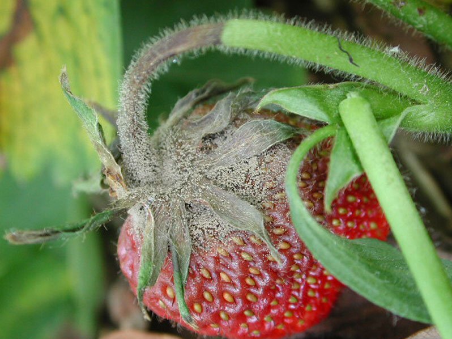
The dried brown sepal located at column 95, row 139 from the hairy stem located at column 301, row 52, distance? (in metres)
0.022 metres
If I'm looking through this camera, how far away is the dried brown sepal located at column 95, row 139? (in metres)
0.092 metres
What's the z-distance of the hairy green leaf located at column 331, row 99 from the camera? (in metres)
0.090 metres
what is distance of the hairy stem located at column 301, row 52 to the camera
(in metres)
0.093 metres
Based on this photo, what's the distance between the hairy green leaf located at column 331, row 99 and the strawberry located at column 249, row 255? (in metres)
0.018 metres
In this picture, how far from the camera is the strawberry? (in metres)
0.095 metres
